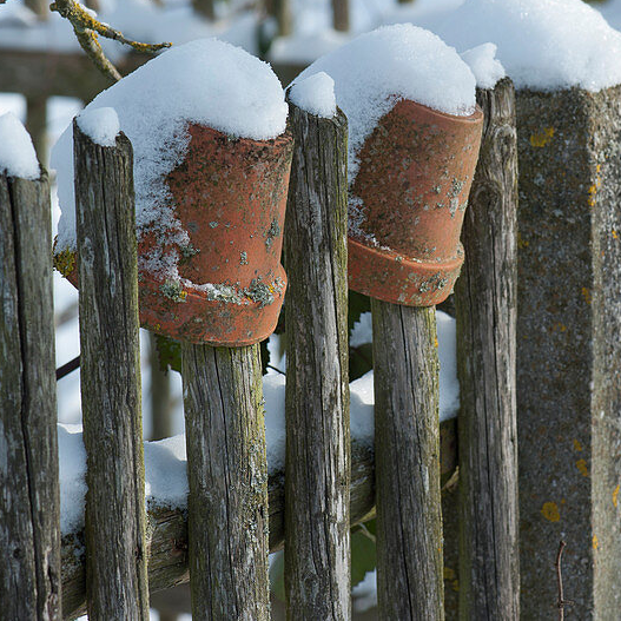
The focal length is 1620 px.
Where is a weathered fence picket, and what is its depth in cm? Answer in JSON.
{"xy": [318, 372], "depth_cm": 102.8}
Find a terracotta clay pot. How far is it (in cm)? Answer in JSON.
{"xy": [222, 244], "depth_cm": 95.4}
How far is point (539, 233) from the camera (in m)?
1.174
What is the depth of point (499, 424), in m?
1.144
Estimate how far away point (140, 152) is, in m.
0.950
